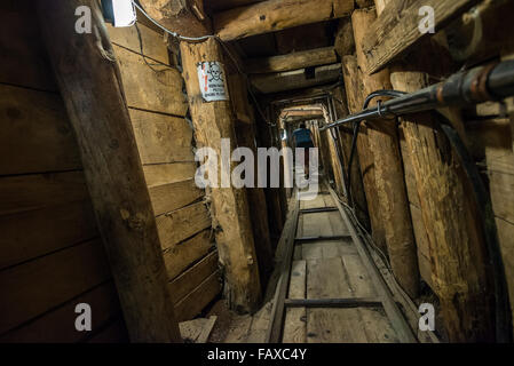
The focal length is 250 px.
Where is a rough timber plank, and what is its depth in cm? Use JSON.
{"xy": [292, 61], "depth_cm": 240.3}
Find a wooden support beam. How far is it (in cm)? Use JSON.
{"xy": [445, 212], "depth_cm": 119.8}
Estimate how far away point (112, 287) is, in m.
1.137
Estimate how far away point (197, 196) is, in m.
1.812
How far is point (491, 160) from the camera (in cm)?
107.8
